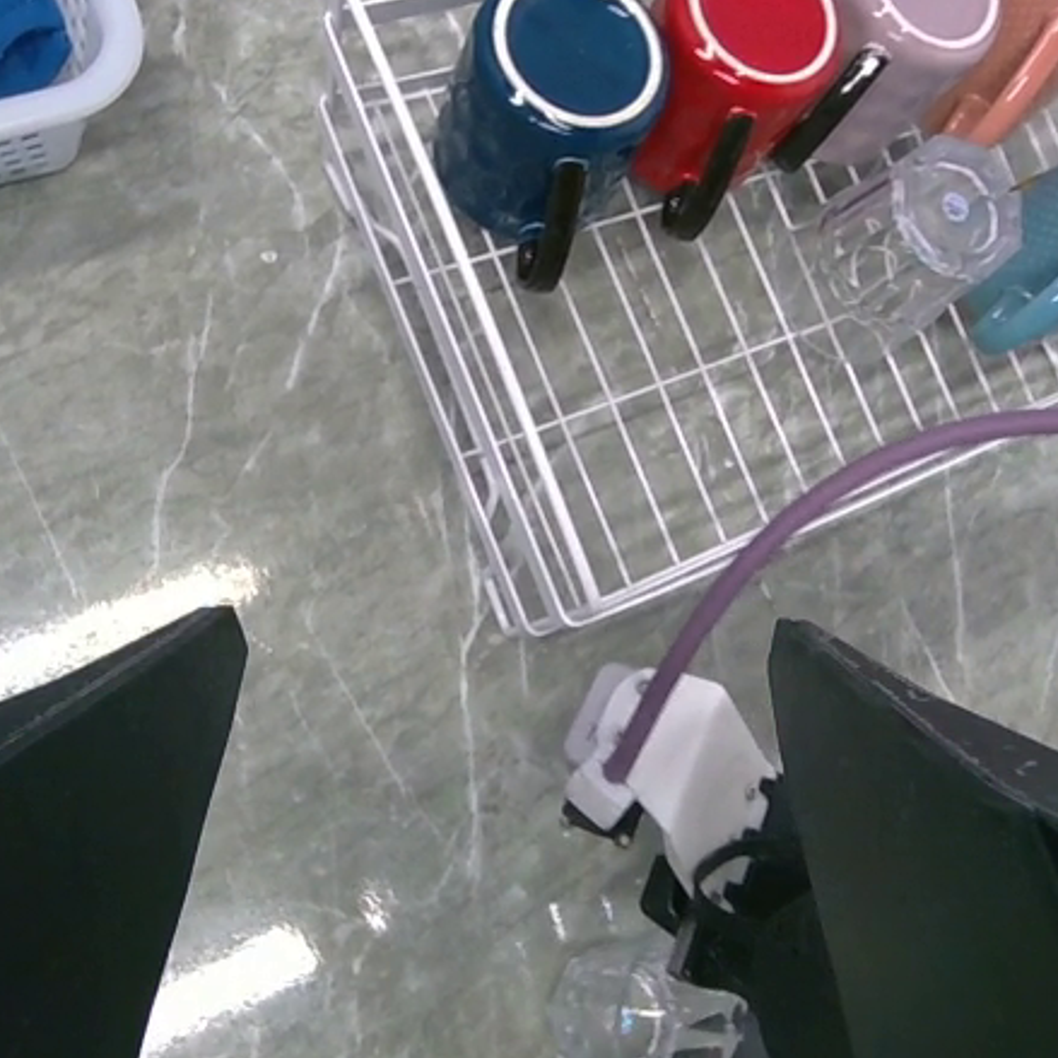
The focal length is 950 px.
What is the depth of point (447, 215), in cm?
33.3
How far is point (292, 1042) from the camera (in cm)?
40.5
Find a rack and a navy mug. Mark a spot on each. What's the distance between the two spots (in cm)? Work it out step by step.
Rack: pixel (632, 415), depth ~ 49.7 cm
Navy mug: pixel (557, 90), depth ~ 36.6 cm
Difference across the image ~ 12.0 cm
Depth difference = 49.7 - 36.6 = 13.1 cm
Total distance = sqrt(difference across the image**2 + depth difference**2) = sqrt(12.0**2 + 13.1**2) = 17.8 cm
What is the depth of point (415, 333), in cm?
47.1
